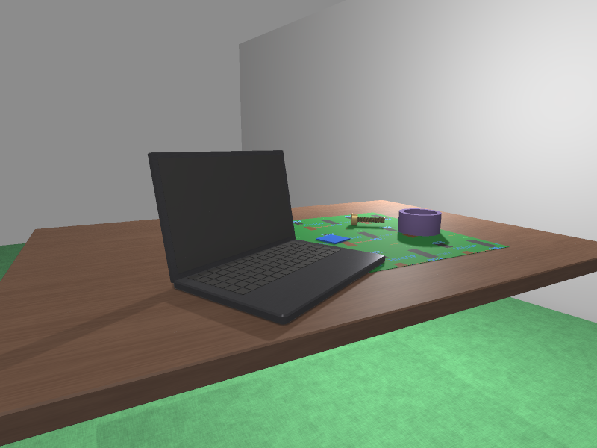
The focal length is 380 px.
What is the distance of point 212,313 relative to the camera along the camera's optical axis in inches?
18.53

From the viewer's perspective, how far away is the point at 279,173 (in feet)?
2.468

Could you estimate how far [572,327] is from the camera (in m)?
2.362

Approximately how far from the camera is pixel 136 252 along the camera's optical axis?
73.1 cm

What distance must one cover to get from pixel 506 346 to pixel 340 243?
1.842 metres

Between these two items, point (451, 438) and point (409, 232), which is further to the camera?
point (451, 438)

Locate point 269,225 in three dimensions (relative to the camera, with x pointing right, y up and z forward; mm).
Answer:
(-55, -2, 720)

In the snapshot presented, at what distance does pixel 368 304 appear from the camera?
0.498 metres

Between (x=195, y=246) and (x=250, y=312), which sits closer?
(x=250, y=312)

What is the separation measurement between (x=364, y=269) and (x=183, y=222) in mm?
289

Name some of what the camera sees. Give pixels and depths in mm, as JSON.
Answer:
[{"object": "laptop", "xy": [244, 235], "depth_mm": 663}, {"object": "tile", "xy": [333, 239], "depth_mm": 820}, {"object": "bolt", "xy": [366, 220], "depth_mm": 970}]

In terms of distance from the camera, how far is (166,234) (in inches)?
21.18

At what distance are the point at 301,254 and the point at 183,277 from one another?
21.0 centimetres

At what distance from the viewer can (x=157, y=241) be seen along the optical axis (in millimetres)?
816

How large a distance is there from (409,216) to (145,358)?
25.96 inches

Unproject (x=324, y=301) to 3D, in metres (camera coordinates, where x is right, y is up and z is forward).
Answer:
(0.035, -0.103, 0.507)

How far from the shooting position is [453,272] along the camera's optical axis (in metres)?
0.624

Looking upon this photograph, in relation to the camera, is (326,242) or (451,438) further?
(451,438)
